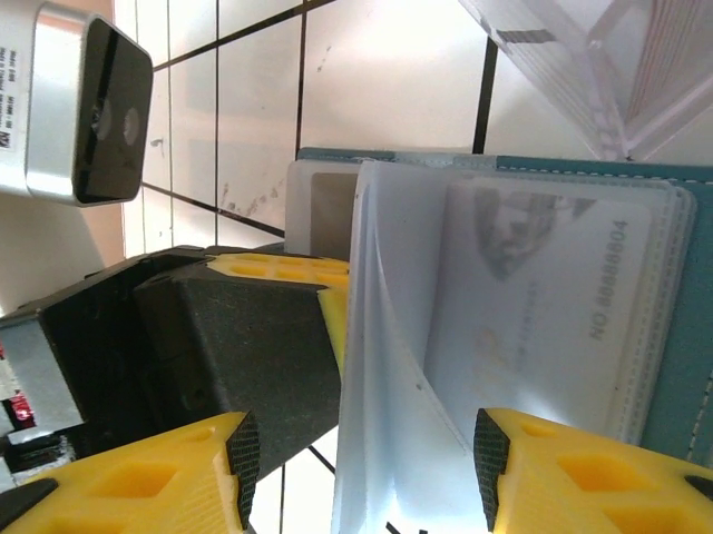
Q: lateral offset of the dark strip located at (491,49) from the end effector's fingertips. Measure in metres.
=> Estimate: 0.034 m right.
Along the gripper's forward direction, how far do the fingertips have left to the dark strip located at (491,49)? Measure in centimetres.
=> Estimated 6.5 cm.
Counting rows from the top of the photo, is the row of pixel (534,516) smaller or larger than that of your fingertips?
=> The row number is larger for pixel (534,516).
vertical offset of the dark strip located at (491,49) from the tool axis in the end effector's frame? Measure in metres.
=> Go 0.073 m up.
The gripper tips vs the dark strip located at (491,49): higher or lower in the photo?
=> The gripper tips are lower in the photo.
